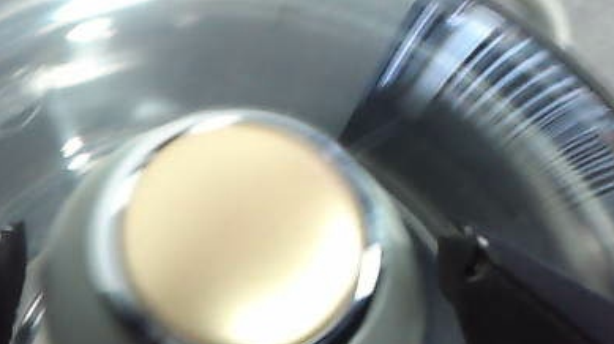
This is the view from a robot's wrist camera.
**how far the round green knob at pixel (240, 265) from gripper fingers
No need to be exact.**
Around 2 centimeters.

